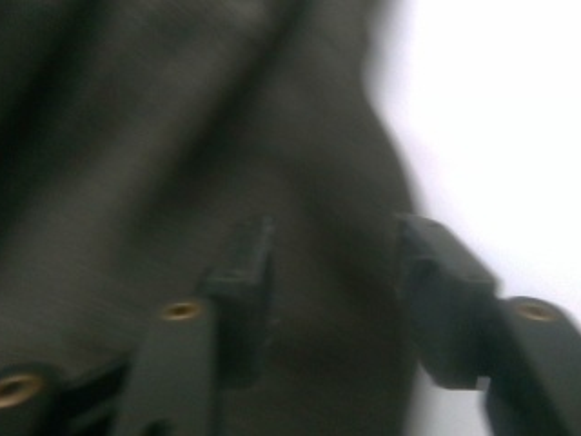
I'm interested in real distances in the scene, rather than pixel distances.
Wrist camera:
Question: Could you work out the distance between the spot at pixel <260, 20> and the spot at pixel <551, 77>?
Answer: It comes to 16.7 cm.

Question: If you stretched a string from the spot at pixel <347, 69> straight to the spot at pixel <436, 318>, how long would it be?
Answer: Roughly 16.7 cm in a straight line.

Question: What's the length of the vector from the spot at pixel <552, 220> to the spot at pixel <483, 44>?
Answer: My estimate is 11.7 cm.

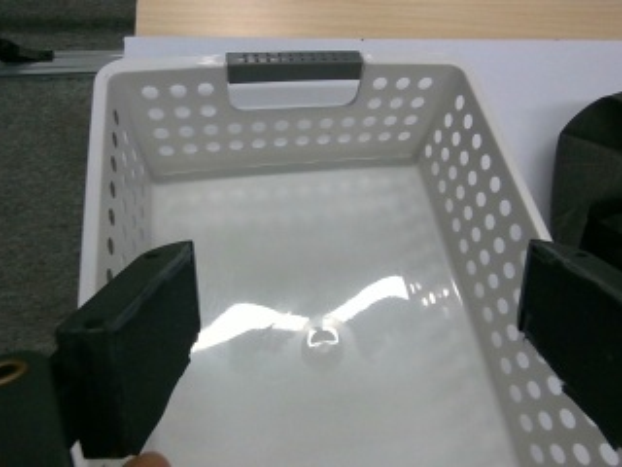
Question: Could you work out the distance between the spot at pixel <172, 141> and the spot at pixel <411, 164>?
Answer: It comes to 16.8 cm.

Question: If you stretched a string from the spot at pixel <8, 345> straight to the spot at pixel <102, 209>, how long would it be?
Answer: Roughly 85.2 cm in a straight line.

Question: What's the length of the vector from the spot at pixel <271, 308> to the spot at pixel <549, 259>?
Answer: My estimate is 18.6 cm.

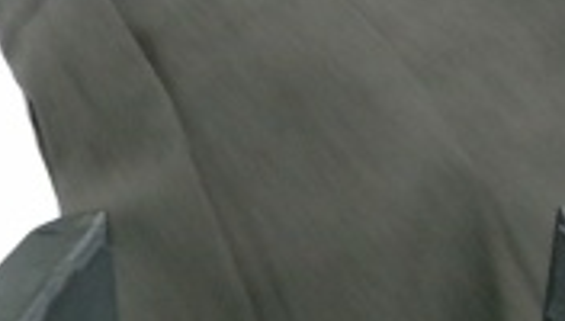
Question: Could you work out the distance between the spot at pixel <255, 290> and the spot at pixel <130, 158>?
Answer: It comes to 5.3 cm.

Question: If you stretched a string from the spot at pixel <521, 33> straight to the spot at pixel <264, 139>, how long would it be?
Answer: Roughly 12.5 cm in a straight line.

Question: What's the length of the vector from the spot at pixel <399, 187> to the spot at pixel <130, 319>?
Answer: My estimate is 8.7 cm.

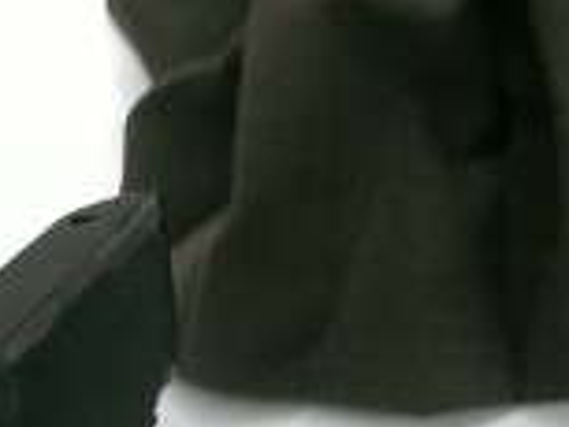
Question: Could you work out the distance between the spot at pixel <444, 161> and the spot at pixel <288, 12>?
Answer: It comes to 5.3 cm.

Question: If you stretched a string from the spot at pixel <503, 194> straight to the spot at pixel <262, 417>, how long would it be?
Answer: Roughly 8.4 cm in a straight line.

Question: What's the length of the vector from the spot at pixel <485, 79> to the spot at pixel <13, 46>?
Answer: My estimate is 15.9 cm.

